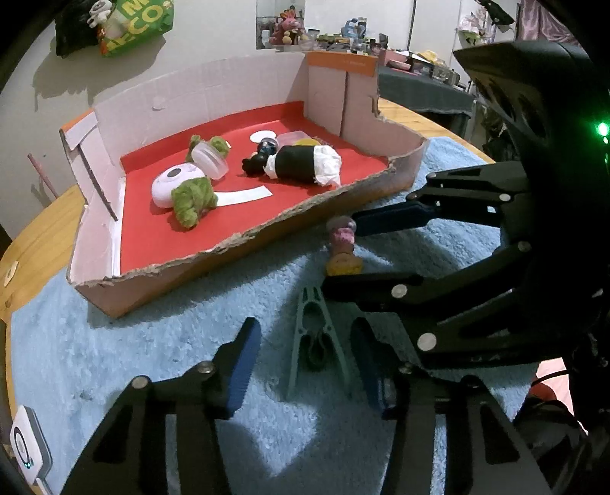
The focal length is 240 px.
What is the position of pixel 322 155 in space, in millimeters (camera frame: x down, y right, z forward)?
(-86, 14, 173)

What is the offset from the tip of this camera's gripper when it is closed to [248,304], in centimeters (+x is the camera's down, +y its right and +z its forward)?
(-1.1, -3.3, 0.1)

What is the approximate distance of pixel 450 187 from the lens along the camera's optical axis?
0.129 meters

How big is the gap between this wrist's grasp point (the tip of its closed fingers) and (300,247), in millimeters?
53

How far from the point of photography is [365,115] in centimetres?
20.9

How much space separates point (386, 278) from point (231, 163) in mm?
196

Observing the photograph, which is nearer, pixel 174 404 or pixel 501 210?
pixel 174 404

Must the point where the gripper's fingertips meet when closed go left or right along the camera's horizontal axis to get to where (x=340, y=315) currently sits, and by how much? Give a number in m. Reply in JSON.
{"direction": "right", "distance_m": 0.020}

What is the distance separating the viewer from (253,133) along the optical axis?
26.0 centimetres

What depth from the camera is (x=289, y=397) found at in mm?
102

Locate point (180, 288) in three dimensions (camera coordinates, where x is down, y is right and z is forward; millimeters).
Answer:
(16, -80, 135)

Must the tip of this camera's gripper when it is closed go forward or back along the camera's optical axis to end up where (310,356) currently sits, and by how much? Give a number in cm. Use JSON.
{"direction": "back", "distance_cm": 2.0}

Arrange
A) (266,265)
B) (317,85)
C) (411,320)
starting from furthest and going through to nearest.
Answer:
(317,85), (266,265), (411,320)

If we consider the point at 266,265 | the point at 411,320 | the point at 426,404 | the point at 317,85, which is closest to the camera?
the point at 426,404

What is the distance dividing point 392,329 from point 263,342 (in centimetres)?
7.3

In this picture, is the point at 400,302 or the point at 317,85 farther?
the point at 317,85

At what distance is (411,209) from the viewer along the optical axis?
0.425 ft

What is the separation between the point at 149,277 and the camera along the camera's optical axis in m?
0.094

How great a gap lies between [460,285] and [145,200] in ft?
0.827

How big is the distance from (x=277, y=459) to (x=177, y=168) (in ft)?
0.728

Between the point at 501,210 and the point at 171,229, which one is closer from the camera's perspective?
the point at 501,210

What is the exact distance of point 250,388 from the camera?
10.4 cm

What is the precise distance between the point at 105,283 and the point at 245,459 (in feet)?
0.363

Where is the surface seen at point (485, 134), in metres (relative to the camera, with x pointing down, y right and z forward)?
(-1.406, 1.968, 1.680)

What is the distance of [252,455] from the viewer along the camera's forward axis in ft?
0.271

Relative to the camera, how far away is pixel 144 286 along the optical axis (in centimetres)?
10.1

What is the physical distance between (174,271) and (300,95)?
0.294 meters
